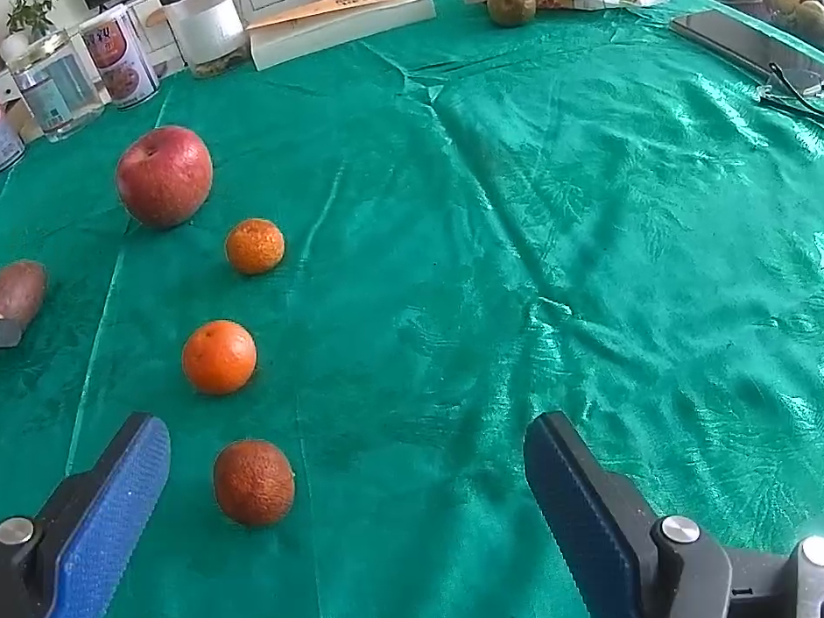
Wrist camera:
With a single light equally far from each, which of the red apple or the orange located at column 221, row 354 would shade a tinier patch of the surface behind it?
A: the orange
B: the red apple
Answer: A: the orange
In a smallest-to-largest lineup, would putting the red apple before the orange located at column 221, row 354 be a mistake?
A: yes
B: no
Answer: A: yes
